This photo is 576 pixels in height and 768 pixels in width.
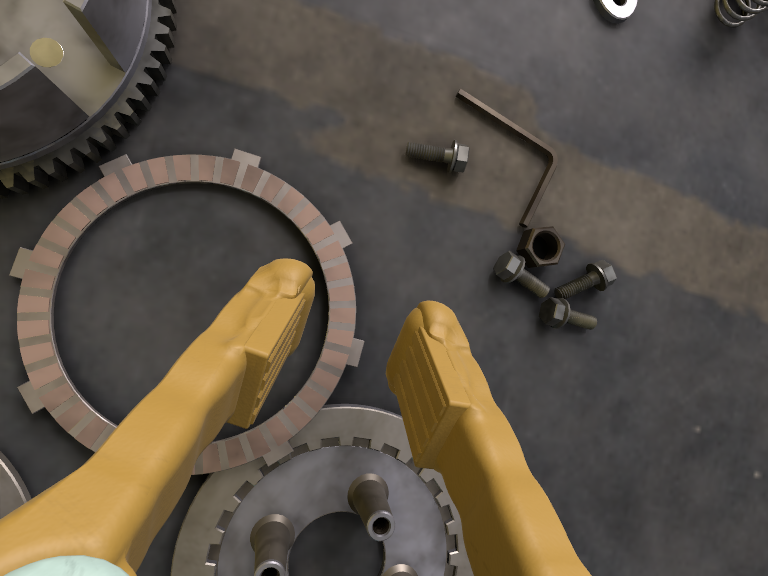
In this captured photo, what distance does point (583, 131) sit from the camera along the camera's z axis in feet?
0.66

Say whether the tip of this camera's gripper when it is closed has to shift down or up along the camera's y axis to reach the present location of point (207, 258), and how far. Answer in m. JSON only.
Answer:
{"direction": "up", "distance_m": 0.022}

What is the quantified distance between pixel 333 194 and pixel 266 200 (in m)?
0.03

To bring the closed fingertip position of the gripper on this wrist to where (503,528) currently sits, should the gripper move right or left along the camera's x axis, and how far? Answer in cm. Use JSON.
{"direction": "right", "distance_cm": 3.0}

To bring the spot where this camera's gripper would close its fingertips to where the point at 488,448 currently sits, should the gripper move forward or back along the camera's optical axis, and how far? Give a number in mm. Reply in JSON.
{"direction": "back", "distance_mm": 40}

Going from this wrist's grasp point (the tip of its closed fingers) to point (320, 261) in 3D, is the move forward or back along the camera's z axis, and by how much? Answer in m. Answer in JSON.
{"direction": "forward", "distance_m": 0.034}

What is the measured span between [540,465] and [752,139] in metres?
0.18

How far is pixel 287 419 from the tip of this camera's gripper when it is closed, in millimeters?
51

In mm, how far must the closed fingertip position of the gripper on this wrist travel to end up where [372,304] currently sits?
44

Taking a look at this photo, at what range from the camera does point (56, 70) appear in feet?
0.48

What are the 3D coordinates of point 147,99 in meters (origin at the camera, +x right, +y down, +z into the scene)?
(-0.085, -0.068, 0.165)

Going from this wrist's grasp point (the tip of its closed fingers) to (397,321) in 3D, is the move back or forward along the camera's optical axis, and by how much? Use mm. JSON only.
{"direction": "forward", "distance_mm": 45}

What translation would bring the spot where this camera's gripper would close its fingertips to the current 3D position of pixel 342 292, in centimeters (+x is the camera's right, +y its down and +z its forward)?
(-0.6, -0.9, 3.4)

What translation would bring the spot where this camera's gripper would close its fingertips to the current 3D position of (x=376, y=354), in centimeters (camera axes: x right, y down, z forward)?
(0.6, 1.5, 4.3)

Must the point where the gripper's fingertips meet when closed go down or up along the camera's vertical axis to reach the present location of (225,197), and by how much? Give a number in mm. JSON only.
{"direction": "up", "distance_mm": 44}

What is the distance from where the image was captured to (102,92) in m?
0.15

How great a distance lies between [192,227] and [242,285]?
0.090 feet

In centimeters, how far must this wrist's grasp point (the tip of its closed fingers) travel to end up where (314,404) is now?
4.5

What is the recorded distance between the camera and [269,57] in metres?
0.17

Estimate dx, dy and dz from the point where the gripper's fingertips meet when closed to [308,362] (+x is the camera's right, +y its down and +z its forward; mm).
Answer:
(-19, 17, 38)
